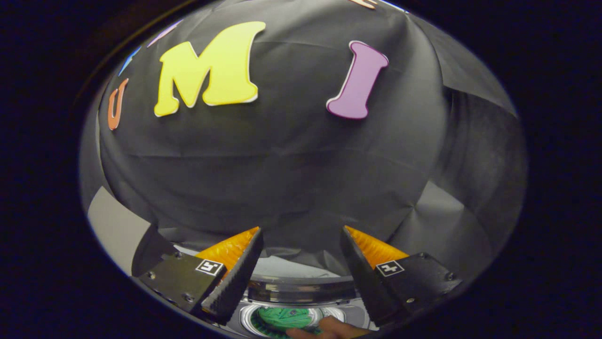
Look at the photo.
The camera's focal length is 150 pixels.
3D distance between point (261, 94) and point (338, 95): 178 mm
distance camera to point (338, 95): 309 mm
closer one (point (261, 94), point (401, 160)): point (261, 94)
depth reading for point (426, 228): 392 mm
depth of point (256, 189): 458 mm
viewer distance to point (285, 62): 244 mm
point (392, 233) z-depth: 544 mm
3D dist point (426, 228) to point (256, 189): 643 mm
